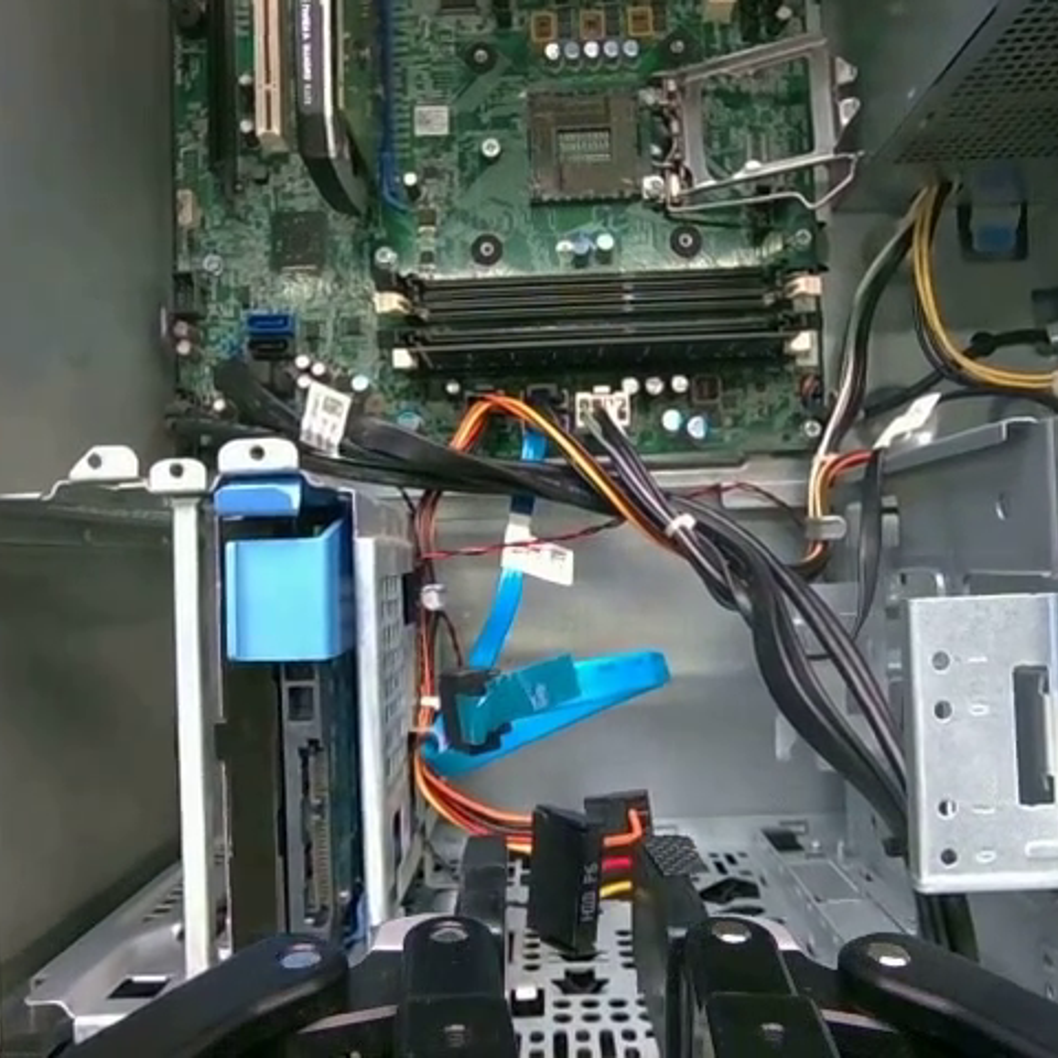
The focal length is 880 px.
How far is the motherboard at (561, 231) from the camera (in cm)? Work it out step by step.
Actual span ≈ 24.3 cm
Endpoints: (177, 231), (818, 231)
Apparent span = 818 - 177 = 641 px
Distance = focal length * actual span / apparent span = 880 * 24.3 / 641 = 33.4 cm
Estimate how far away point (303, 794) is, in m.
0.192
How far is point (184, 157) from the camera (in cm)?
33.3
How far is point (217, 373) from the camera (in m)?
0.294
